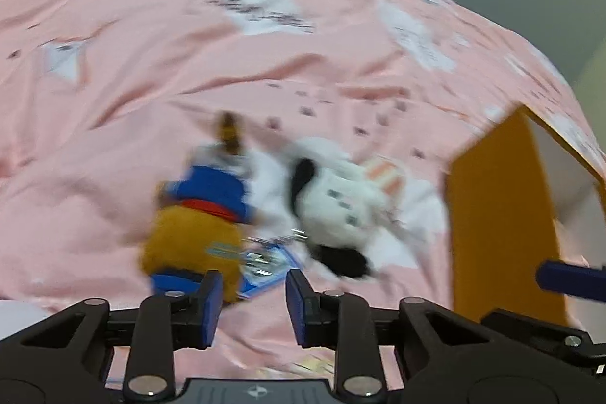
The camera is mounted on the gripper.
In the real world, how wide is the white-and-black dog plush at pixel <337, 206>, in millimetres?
Something like 78 mm.
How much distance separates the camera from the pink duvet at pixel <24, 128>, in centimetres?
The camera is 29.2 cm from the pink duvet at pixel <24, 128>.
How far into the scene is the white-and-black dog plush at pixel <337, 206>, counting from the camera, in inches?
Around 12.2 in.
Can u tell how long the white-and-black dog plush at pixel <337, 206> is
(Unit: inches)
Maybe 5.4 in.
